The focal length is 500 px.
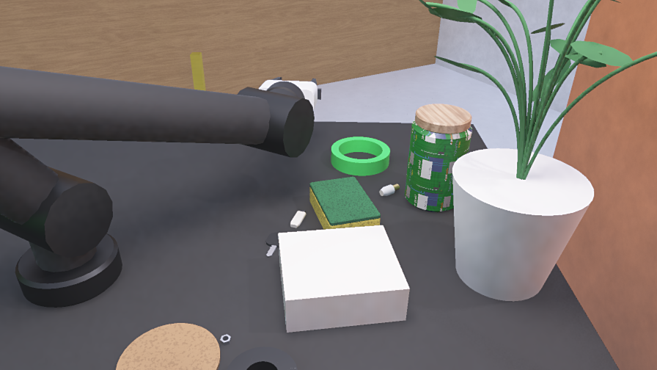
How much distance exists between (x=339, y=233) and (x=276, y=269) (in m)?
0.091

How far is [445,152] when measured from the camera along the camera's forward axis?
0.682m

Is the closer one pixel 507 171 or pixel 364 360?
pixel 364 360

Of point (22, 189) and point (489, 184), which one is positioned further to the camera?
point (489, 184)

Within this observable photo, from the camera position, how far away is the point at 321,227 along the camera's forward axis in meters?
0.702

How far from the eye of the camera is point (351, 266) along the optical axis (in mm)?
555

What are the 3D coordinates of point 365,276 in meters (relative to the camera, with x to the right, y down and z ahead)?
(0.040, 0.099, 0.542)

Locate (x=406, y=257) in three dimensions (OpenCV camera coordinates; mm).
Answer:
(101, 93, 646)

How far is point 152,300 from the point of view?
0.572 metres

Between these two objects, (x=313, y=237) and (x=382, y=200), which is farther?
(x=382, y=200)

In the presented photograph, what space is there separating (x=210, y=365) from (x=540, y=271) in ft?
1.193

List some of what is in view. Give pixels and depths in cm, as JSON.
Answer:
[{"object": "sponge", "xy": [342, 204], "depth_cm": 69.1}, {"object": "plug", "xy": [298, 219], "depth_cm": 70.6}, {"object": "box", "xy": [340, 278], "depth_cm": 53.8}]

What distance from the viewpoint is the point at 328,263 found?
560 millimetres

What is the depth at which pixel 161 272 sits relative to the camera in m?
0.614

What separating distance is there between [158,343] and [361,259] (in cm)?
23.1

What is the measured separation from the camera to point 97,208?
0.552 meters

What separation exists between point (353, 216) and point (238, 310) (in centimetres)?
19.7

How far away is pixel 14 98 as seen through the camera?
17.11 inches
